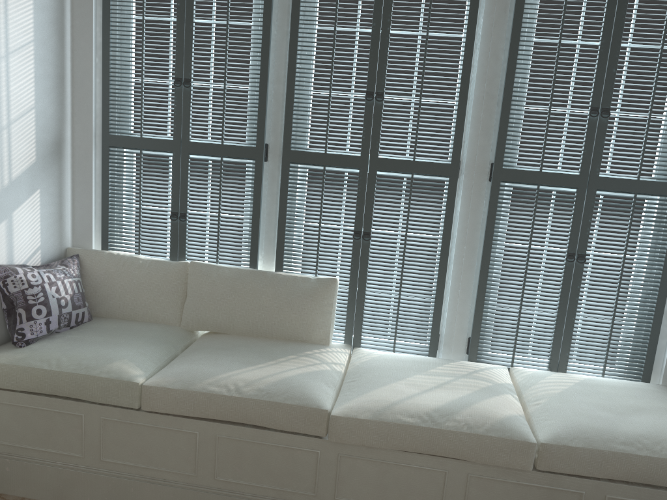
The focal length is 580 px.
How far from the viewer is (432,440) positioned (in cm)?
218

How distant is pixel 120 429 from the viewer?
2.41 m

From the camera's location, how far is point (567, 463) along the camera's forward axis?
2.14 metres

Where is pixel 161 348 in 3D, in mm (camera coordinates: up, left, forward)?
(-456, 794, 2671)

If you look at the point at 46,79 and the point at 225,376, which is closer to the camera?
the point at 225,376

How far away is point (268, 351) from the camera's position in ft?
8.88

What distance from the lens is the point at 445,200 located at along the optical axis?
2790 millimetres

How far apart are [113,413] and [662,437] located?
2165 millimetres

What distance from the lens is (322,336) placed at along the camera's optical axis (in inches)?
112

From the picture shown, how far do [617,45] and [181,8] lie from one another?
6.64 feet

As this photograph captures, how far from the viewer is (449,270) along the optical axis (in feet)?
9.56

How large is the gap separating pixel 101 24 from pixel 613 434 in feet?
9.82

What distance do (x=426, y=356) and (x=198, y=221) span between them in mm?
1358

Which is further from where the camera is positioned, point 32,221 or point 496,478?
point 32,221

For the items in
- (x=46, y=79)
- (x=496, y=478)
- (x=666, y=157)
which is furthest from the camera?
(x=46, y=79)

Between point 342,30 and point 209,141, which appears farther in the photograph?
point 209,141

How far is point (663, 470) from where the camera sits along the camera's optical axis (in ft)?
6.86

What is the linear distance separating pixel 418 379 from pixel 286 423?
2.05ft

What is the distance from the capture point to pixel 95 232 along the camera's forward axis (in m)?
3.14

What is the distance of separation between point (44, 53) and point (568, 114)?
248 centimetres

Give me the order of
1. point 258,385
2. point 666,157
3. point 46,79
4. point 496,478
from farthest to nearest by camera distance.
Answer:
point 46,79 > point 666,157 > point 258,385 > point 496,478

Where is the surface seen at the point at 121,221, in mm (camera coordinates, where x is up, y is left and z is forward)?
(153, 1119, 3048)

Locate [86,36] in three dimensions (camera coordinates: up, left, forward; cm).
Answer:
(108, 125, 292)
